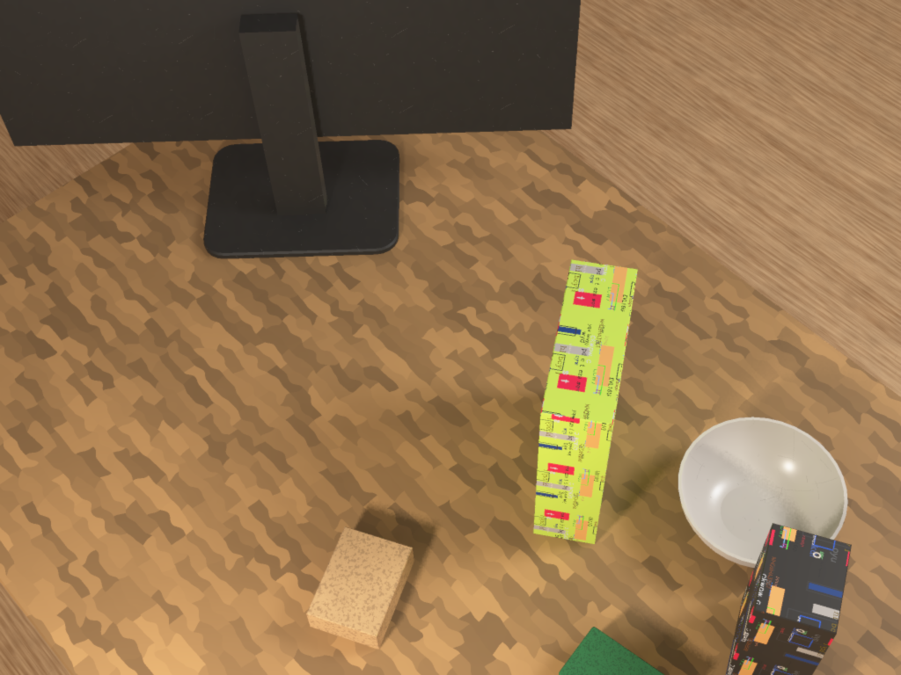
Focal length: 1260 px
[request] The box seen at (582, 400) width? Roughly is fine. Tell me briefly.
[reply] 59 mm or so.
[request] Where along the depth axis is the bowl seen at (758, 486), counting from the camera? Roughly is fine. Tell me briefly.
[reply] Somewhere near 1228 mm.
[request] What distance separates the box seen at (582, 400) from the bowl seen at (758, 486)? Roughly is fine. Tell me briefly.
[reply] About 288 mm, straight-line.
